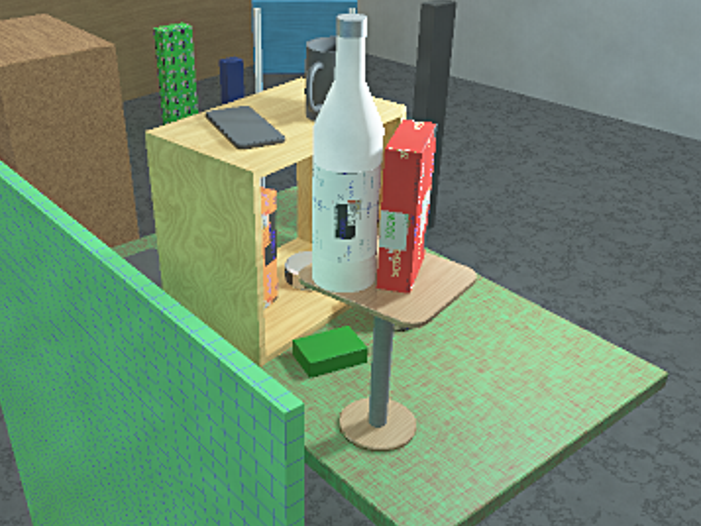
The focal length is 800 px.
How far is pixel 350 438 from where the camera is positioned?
1058 millimetres

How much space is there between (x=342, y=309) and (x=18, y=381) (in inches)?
21.88

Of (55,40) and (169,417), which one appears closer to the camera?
(169,417)

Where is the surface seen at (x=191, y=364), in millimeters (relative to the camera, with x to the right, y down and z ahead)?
(-148, 94, 732)

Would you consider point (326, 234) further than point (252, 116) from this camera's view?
No

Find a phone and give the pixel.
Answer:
[244, 128]

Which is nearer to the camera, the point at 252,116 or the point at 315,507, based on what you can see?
the point at 252,116

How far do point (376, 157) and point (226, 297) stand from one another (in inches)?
16.35

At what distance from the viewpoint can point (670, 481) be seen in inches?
85.23

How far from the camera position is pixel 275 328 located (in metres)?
1.266

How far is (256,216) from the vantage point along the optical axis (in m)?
1.074

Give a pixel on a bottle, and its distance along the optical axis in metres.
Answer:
(346,169), 0.855 metres

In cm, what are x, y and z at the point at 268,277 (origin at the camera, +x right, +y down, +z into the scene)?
(-13.5, 2.4, 129.4)

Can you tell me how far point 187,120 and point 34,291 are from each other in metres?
0.342

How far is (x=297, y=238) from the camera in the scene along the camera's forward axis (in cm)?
153.1

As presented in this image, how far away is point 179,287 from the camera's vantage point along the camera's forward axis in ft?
4.116

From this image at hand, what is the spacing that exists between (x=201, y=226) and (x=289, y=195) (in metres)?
0.583

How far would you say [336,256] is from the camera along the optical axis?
2.980 feet

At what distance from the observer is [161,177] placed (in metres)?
1.172

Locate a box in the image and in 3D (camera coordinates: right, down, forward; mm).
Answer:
(328,352), at (-34, 133, 1188)
